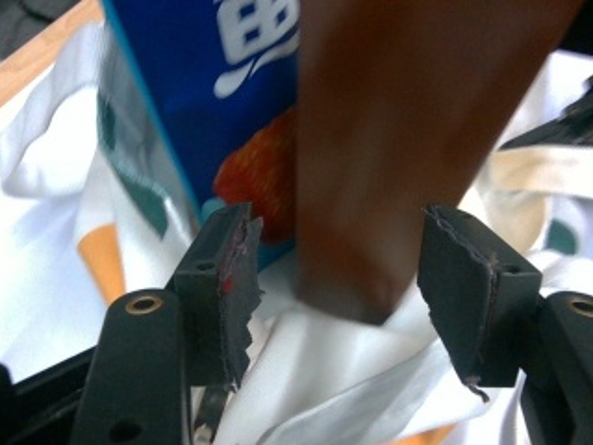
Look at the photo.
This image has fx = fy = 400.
**Report the depth difference of point (54, 151) with respect to point (151, 342).
A. 184 millimeters B. 89 millimeters C. 382 millimeters**
A. 184 millimeters

**How far from the camera would you say point (345, 366) is?
A. 47 millimeters B. 288 millimeters C. 86 millimeters D. 157 millimeters**
D. 157 millimeters

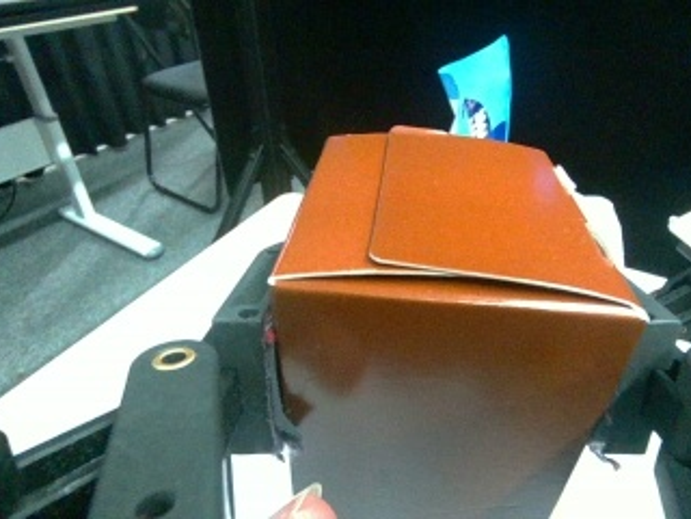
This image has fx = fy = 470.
**Report the depth difference of point (597, 72) with respect to point (331, 176).
A. 8202 millimeters B. 896 millimeters C. 3921 millimeters D. 1874 millimeters**
B. 896 millimeters

**How far from the camera would you say the box at (463, 217) is?
A. 44 millimeters B. 84 millimeters**
B. 84 millimeters

